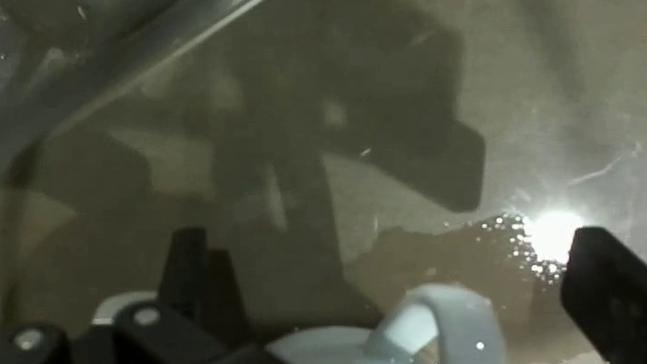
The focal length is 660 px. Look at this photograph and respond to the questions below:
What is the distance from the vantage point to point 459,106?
0.584 feet

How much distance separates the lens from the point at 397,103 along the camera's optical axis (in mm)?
175

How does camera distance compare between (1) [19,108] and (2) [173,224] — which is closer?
(2) [173,224]

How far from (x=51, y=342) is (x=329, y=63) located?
97 mm

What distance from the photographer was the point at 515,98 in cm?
18.0

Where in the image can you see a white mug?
(330, 356)

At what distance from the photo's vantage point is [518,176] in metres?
0.187

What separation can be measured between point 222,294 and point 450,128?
77 millimetres

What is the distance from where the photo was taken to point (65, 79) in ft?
1.077

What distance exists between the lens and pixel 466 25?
172 millimetres

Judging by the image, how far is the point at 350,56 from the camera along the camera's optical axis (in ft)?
0.555

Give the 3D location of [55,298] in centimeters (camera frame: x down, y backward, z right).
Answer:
(3.2, -17.7, -7.4)

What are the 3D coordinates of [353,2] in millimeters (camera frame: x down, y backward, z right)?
(-44, -165, 7)

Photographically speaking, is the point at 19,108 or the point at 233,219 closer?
the point at 233,219

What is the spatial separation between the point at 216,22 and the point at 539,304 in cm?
12.4

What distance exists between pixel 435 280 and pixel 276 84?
0.240ft

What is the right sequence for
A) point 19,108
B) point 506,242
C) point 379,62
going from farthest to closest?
1. point 19,108
2. point 506,242
3. point 379,62

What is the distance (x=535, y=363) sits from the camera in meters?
0.208
